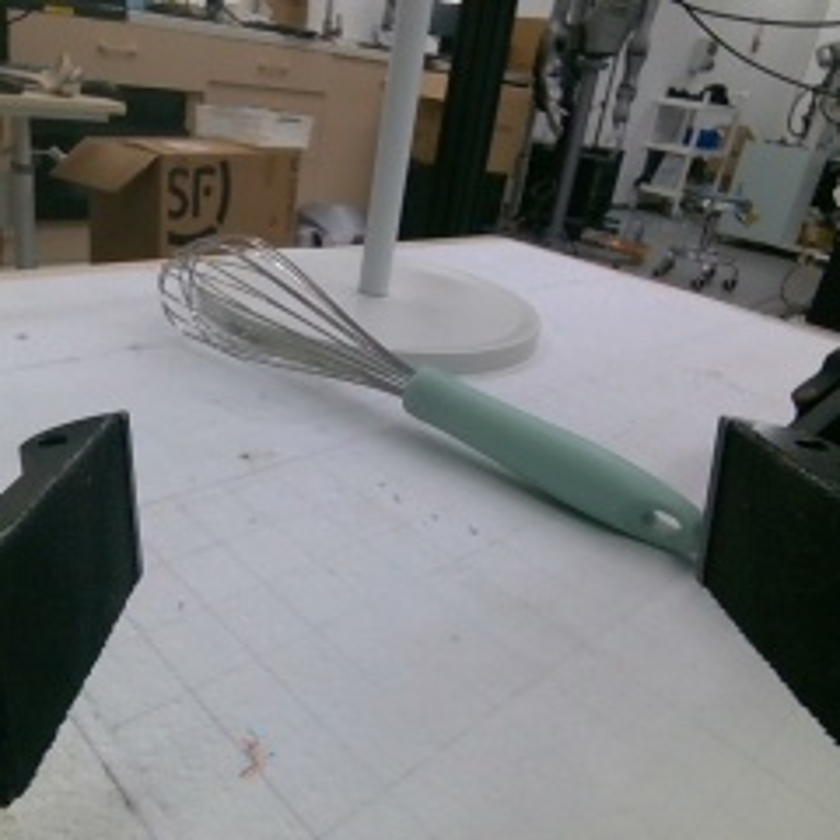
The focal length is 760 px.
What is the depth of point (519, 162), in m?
3.405
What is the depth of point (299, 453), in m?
0.299
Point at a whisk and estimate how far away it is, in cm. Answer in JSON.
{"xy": [246, 306], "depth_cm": 40.0}
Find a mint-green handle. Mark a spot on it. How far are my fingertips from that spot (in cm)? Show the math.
Where the fingertips would meet: at (411, 470), depth ~ 11.4 cm
Mint-green handle: at (565, 463), depth ~ 27.8 cm
Forward = object depth - fingertip depth = 27.8 - 11.4 = 16.4 cm
Right of the fingertips ~ 7.0 cm
Down from the fingertips ~ 0.8 cm
Straight-line distance = sqrt(forward**2 + right**2 + down**2) = sqrt(16.4**2 + 7.0**2 + 0.8**2) = 17.8 cm
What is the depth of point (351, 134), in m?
3.090
